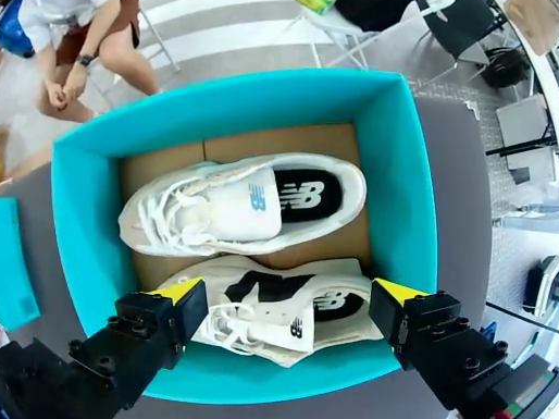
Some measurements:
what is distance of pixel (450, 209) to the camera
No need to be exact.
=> 13 inches
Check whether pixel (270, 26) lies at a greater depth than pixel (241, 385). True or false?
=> True
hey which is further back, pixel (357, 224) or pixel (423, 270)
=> Pixel (357, 224)
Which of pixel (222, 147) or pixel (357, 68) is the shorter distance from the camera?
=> Pixel (222, 147)
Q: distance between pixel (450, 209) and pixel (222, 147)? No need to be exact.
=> 15 inches
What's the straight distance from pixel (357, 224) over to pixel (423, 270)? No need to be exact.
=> 5 inches
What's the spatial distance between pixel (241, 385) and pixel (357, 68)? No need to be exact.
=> 56 inches
